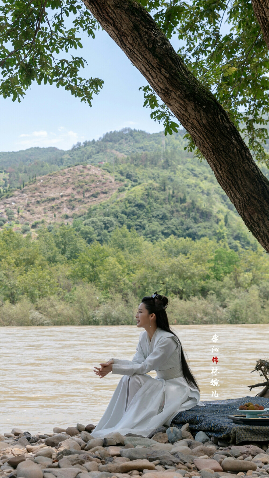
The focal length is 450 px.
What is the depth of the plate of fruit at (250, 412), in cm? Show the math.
Edge pixels: (236, 411), (268, 411)
Real size ≈ 23.3 cm
Size in the image = 268 − 236 = 32 px
Distance from the camera = focal length × real size / size in the image = 450 × 23.3 / 32 = 327.7 cm
